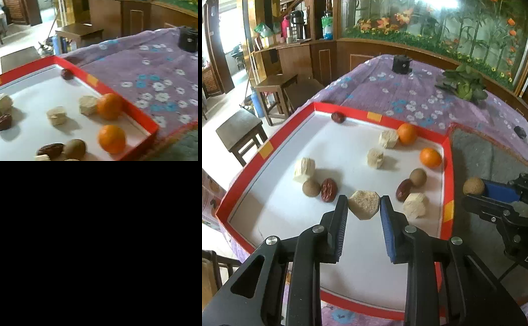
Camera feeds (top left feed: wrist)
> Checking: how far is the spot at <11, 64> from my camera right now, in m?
about 1.018 metres
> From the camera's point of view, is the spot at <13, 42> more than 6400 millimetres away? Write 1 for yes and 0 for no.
0
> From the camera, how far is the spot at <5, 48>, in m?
about 2.575 metres
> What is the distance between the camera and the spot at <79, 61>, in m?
about 0.393 metres
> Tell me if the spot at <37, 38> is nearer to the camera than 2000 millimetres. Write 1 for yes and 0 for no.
0
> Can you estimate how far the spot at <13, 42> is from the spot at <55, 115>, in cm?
about 293.9 centimetres
